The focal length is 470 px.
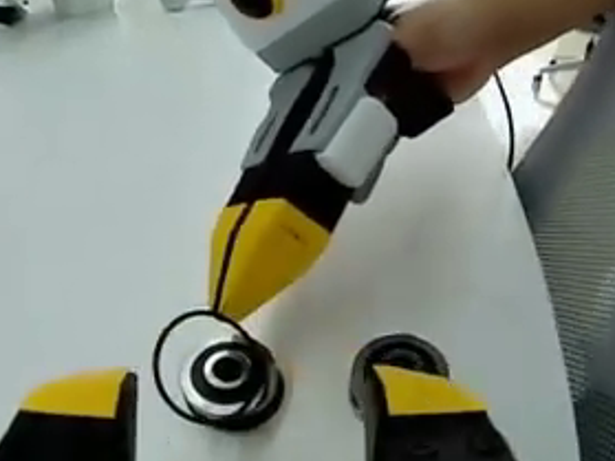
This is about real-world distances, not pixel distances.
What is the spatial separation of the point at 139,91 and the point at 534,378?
16.44 inches

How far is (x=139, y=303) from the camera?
0.235 m

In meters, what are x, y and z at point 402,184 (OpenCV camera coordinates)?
(0.065, -0.031, 0.313)

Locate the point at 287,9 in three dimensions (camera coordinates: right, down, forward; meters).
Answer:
(-0.008, -0.096, 0.187)

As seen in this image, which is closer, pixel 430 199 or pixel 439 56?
pixel 439 56

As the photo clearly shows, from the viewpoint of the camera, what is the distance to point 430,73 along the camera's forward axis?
226 mm

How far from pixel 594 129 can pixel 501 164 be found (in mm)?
79

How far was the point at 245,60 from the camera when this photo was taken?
0.486 meters

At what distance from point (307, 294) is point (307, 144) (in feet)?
0.306

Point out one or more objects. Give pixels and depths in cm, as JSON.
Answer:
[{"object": "wheel", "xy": [228, 384], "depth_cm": 18.2}]

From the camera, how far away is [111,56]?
1.685 feet

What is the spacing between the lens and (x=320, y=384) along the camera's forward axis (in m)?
0.203

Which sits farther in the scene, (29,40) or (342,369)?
(29,40)

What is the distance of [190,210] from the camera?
293mm

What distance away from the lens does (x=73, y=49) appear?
0.544m

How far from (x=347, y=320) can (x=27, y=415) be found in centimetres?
17.0

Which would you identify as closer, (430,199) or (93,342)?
(93,342)

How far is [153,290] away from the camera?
243mm
